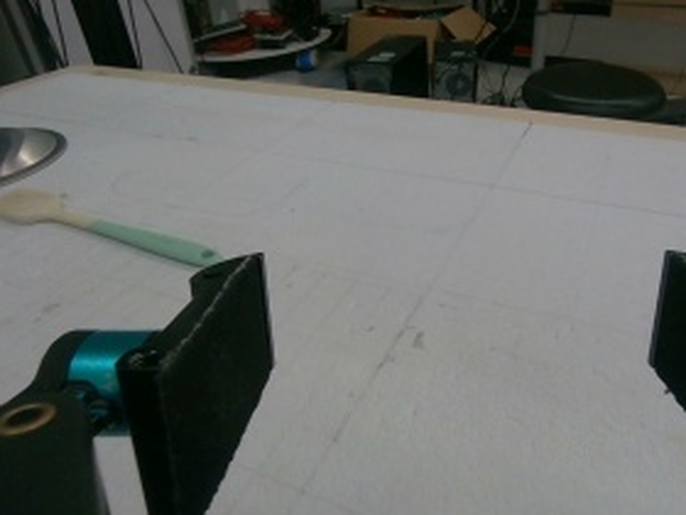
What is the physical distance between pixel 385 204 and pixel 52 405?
309mm

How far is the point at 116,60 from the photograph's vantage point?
1.510 meters

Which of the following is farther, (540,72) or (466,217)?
(540,72)

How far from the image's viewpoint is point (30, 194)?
42.1cm

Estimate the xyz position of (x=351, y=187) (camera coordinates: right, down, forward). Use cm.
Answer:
(0.7, -5.0, 38.8)

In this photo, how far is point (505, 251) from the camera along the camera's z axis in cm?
30.4

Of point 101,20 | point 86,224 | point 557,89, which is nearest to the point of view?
point 86,224

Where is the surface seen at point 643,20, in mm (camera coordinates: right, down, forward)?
(1029, -814, 1717)

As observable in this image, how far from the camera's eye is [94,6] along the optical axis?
142.2cm

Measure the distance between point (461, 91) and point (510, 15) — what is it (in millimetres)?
1079

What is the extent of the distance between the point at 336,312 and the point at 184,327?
0.658 feet

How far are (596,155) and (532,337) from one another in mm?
221

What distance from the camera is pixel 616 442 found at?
19.3 cm

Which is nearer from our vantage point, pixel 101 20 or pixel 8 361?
pixel 8 361

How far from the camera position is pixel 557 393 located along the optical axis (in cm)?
21.6

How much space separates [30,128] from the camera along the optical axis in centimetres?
53.3

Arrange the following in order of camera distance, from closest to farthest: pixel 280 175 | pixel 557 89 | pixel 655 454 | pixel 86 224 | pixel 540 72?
pixel 655 454 < pixel 86 224 < pixel 280 175 < pixel 557 89 < pixel 540 72

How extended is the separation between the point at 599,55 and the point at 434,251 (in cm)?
191.2

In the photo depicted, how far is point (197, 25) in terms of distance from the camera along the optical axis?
3068mm

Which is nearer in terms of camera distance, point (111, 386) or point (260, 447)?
point (111, 386)

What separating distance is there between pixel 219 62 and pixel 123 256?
289.7cm

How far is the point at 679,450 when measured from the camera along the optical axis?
0.187 m

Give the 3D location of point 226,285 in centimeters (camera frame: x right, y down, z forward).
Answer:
(-1.8, 0.4, 8.6)
